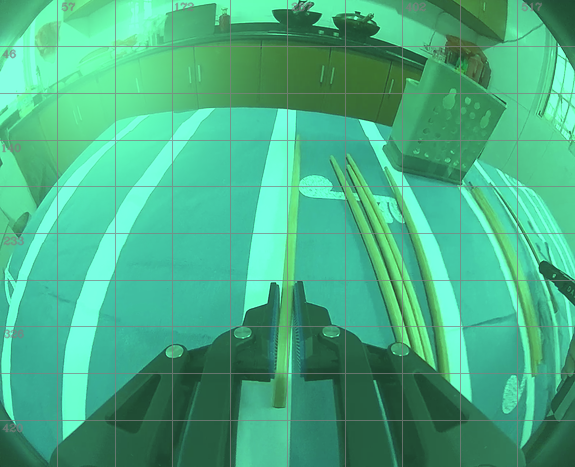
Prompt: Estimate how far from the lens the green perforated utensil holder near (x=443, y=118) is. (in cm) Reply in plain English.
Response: 17.5 cm from the camera.

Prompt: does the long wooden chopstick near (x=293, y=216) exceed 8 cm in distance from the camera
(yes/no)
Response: yes

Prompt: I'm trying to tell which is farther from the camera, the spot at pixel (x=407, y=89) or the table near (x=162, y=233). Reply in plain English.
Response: The spot at pixel (x=407, y=89) sits farther back.

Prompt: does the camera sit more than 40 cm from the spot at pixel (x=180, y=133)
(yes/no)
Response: no

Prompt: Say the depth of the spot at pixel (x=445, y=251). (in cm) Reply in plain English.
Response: Around 16.7 cm.

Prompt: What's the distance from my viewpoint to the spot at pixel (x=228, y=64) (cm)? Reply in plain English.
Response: I'd estimate 95.3 cm.

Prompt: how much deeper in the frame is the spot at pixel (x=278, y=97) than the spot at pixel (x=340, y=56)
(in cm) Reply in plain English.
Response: by 22.0 cm

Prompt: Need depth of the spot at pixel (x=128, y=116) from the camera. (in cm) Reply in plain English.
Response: I'd estimate 109.1 cm.

